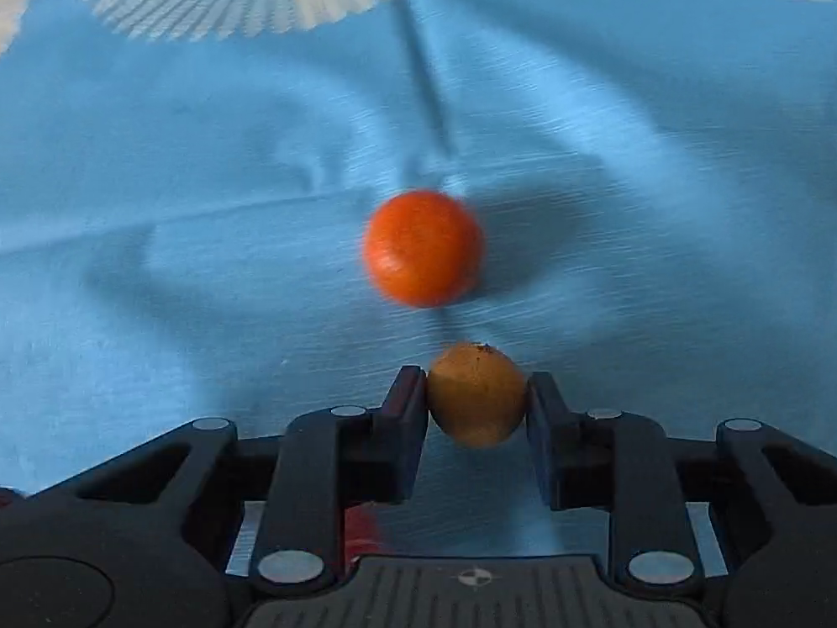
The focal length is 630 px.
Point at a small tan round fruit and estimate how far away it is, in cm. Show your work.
Pixel: (478, 403)
Endpoints: (472, 446), (479, 344)
Apparent size = √((479 - 472)² + (446 - 344)²) = 102 px
Real size ≈ 2.2 cm
Distance = focal length × real size / apparent size = 630 × 2.2 / 102 = 13.6 cm
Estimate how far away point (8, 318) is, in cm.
18.1
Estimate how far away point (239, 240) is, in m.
0.205
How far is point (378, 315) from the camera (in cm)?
18.8
